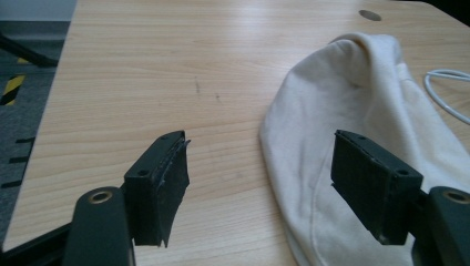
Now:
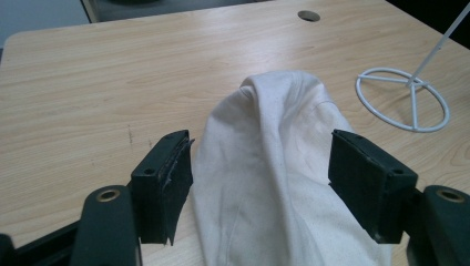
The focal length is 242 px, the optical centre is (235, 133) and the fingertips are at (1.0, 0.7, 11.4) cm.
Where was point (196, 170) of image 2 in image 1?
[271, 123]
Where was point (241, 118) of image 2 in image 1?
[327, 75]
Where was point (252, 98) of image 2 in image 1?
[350, 51]
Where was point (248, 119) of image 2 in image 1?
[336, 77]
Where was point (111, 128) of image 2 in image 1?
[178, 76]
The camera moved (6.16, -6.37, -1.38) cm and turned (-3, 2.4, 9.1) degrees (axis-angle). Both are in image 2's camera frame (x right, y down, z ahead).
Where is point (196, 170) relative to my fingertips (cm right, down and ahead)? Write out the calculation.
In image 1: (271, 123)
Lens distortion: small
Corrected for the turn = (271, 123) rotated by (3, -2.4, -9.1) degrees = (258, 106)
Disparity in y = 106 - 170 = -64 px
Pixels from centre = 106 - 133 = -27 px
Depth = (focal length * move down - pixels from centre * move ahead) / disparity = (242 * (-6.37) - (-27) * (-1.38)) / (-64) = (-1541.54 - 37.26) / (-64) = -1578.8 / (-64) = 24.7 cm
Right of the camera = (x - centre x) * depth / focal length = (196 - 235) * 24.7 / 242 = -4.0 cm
Down from the camera = (y - centre y) * depth / focal length = (170 - 133) * 24.7 / 242 = 3.8 cm
Offset = (right, down, depth) - fingertips = (-4.0, 3.8, 24.7) - (1.0, 0.7, 11.4) = (-5.0, 3.1, 13.3) cm
If I closed now, would that point be between the fingertips? no
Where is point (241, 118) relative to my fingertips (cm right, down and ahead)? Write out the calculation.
In image 1: (327, 75)
Lens distortion: small
Corrected for the turn = (327, 75) rotated by (3, -2.4, -9.1) degrees = (306, 49)
Disparity in y = 49 - 118 = -69 px
Pixels from centre = 49 - 133 = -84 px
Depth = (focal length * move down - pixels from centre * move ahead) / disparity = (242 * (-6.37) - (-84) * (-1.38)) / (-69) = (-1541.54 - 115.92) / (-69) = -1657.46 / (-69) = 24.0 cm
Right of the camera = (x - centre x) * depth / focal length = (241 - 235) * 24.0 / 242 = 0.6 cm
Down from the camera = (y - centre y) * depth / focal length = (118 - 133) * 24.0 / 242 = -1.5 cm
Offset = (right, down, depth) - fingertips = (0.6, -1.5, 24.0) - (1.0, 0.7, 11.4) = (-0.4, -2.2, 12.6) cm
If I closed now, would that point be between the fingertips? no
